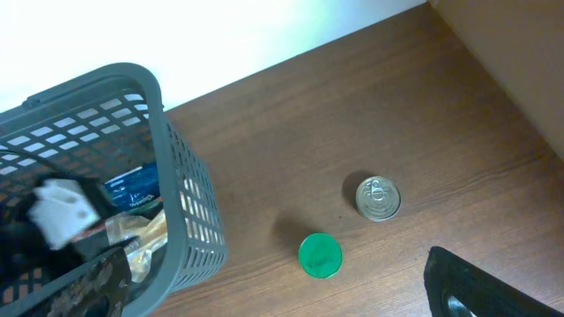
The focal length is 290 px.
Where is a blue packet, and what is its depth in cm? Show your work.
Pixel: (134, 189)
Edges: (129, 172), (143, 204)
Apparent size = sqrt((143 - 129)**2 + (204 - 172)**2) = 35 px
Real size ~ 6.4 cm
Depth = focal length * real size / apparent size = 290 * 6.4 / 35 = 53.0 cm
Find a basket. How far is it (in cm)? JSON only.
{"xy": [92, 124], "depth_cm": 42.7}
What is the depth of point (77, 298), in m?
0.07
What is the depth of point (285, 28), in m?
0.59
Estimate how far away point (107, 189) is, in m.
0.51
